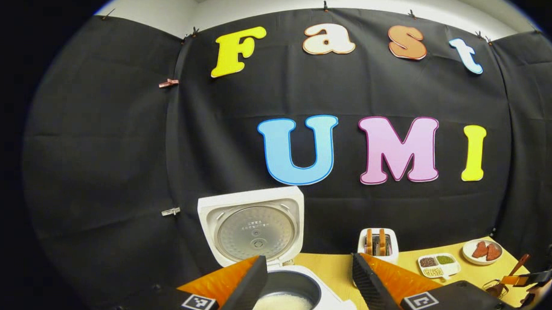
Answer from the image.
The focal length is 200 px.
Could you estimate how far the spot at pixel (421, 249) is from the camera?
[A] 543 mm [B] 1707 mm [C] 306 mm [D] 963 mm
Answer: [A]
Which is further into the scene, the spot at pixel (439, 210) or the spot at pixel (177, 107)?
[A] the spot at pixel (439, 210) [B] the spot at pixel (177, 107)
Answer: [B]
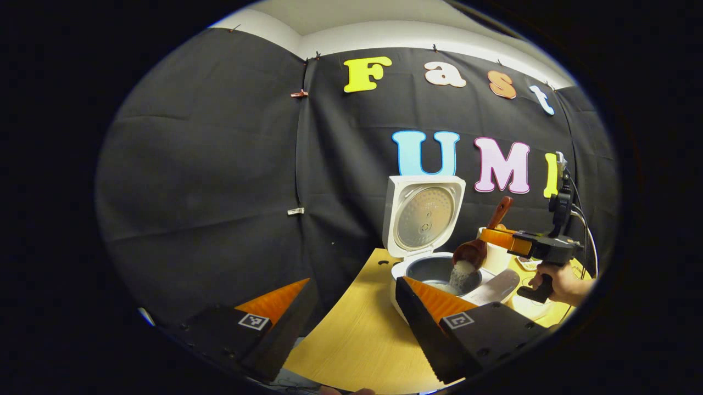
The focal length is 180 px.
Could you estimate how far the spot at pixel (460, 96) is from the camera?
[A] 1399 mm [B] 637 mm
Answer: [B]
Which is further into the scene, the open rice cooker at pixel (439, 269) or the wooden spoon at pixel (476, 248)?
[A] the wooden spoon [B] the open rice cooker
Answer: [B]
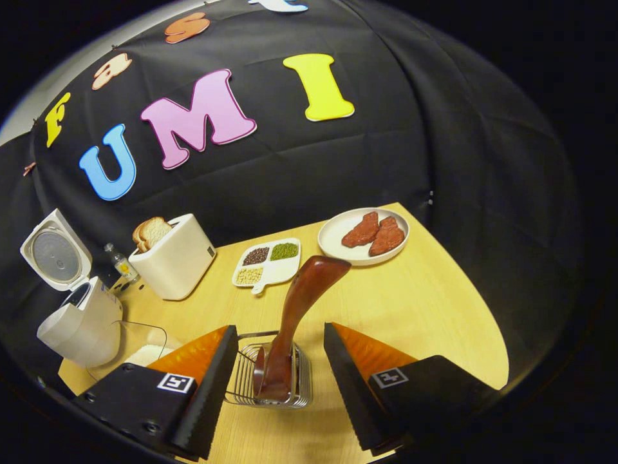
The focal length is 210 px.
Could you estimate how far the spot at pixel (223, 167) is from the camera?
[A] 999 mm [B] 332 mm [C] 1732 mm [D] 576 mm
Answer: [D]
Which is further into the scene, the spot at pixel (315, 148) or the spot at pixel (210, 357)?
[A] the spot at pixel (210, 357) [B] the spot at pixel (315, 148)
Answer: [B]
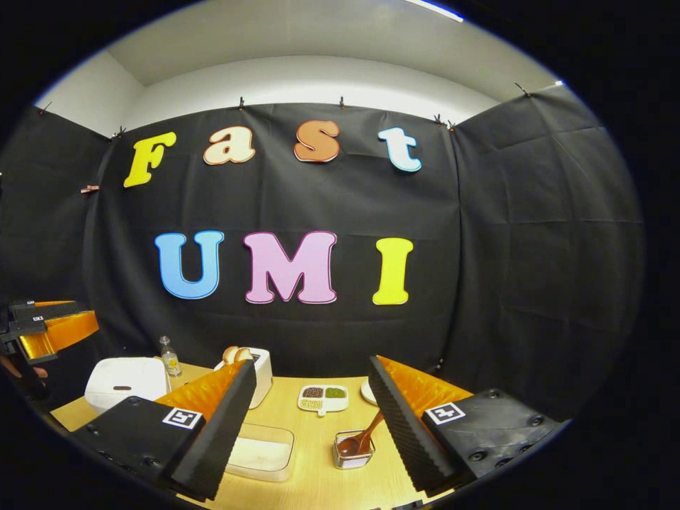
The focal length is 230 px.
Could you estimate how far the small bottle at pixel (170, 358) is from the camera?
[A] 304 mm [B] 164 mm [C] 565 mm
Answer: [C]
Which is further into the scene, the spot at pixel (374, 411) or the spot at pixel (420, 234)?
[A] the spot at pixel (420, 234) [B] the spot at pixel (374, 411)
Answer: [A]
